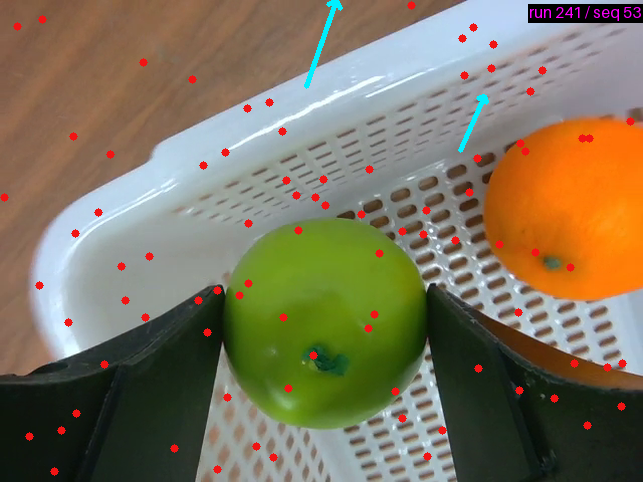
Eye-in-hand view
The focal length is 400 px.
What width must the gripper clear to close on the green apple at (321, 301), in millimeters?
67
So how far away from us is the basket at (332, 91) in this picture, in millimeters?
111
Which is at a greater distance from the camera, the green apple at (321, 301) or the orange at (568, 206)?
orange
